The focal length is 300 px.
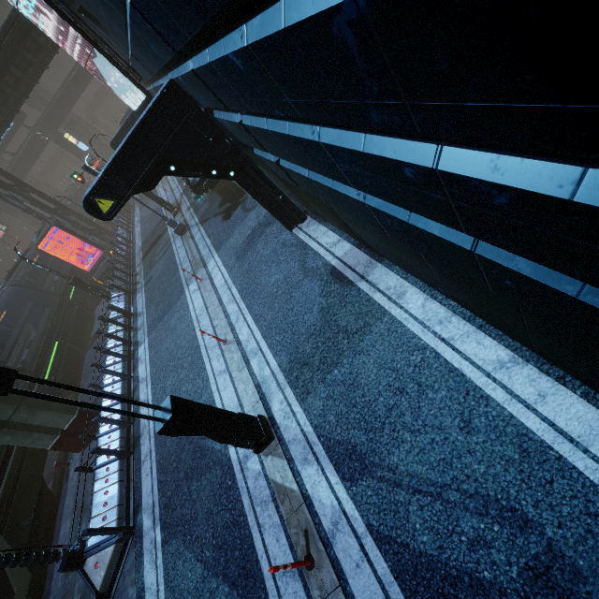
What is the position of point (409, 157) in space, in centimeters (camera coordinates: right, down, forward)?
(72, -93, 197)

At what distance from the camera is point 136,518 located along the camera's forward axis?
8359 mm

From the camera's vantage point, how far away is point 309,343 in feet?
23.6

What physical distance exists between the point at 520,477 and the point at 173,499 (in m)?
7.81

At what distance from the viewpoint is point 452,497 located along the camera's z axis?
420cm

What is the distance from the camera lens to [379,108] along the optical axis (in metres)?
1.72

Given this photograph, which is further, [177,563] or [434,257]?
[177,563]

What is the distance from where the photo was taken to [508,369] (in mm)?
4457

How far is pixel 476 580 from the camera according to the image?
369 centimetres

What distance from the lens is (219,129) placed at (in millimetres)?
7402

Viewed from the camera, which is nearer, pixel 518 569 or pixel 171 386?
pixel 518 569

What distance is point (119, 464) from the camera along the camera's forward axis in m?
9.64

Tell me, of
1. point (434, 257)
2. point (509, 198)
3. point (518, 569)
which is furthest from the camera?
point (518, 569)

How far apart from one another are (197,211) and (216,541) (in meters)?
15.4

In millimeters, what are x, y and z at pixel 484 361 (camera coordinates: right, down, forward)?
(2903, 977, 4703)

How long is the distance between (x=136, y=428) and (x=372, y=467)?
9135 millimetres

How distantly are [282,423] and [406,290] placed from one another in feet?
13.0

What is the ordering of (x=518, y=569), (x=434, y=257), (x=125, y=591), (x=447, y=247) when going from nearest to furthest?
1. (x=447, y=247)
2. (x=434, y=257)
3. (x=518, y=569)
4. (x=125, y=591)

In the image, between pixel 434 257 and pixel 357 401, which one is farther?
pixel 357 401

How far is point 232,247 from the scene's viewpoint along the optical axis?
12250 mm

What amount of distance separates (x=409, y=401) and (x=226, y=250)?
9.59 meters

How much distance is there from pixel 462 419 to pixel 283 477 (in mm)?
3616

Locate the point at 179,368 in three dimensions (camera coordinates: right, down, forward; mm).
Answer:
(-4254, 2433, 10594)
